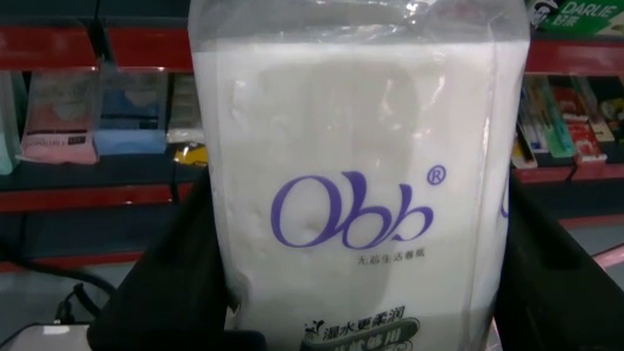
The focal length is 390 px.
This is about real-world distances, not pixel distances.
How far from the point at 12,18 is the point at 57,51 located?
37mm

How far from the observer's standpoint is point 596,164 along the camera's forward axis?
841mm

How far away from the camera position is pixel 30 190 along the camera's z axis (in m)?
0.654

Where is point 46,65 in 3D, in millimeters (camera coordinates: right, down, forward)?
(-230, -95, 335)

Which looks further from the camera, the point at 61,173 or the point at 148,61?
the point at 61,173

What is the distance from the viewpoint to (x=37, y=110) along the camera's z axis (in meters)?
0.669

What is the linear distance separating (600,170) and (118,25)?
0.973 m

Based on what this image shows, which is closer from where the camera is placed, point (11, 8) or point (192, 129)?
point (11, 8)

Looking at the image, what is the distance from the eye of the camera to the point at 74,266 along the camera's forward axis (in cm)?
101.8

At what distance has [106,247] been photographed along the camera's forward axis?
989 millimetres

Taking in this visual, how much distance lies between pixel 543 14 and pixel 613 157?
66.5cm

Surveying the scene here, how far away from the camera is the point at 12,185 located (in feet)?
2.128

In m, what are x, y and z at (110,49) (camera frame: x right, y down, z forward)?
(-0.174, -0.109, 0.332)

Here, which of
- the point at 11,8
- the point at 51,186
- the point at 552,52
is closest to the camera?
the point at 11,8

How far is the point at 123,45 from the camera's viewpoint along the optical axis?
335 millimetres

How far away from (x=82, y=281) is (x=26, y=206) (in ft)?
1.378

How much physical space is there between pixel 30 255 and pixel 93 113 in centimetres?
51.5

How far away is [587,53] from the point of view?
41.2 centimetres

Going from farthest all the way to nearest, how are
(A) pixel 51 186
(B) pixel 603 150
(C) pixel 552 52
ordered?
(B) pixel 603 150, (A) pixel 51 186, (C) pixel 552 52

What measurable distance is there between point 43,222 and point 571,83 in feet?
4.397

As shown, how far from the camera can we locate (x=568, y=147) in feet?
2.752

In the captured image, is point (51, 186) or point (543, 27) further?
point (51, 186)

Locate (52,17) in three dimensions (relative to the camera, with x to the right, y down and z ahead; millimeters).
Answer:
(-211, -129, 313)
